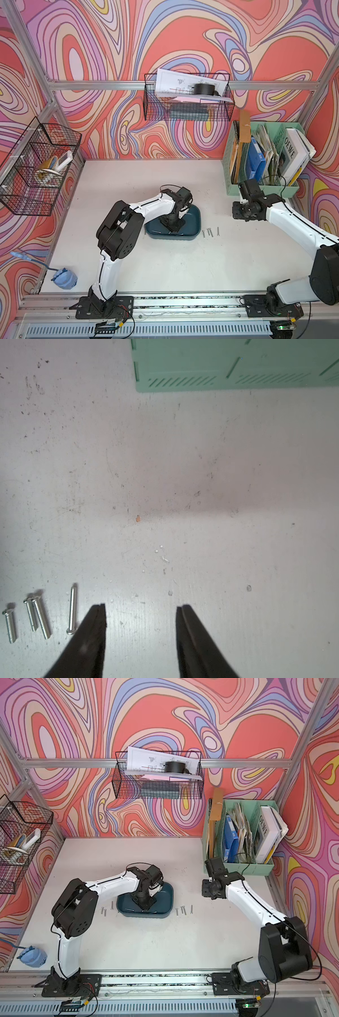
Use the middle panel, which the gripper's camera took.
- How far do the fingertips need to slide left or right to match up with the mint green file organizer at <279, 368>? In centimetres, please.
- Just about 11.2cm right.
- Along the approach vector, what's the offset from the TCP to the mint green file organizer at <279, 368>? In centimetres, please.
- Still 13.0cm.
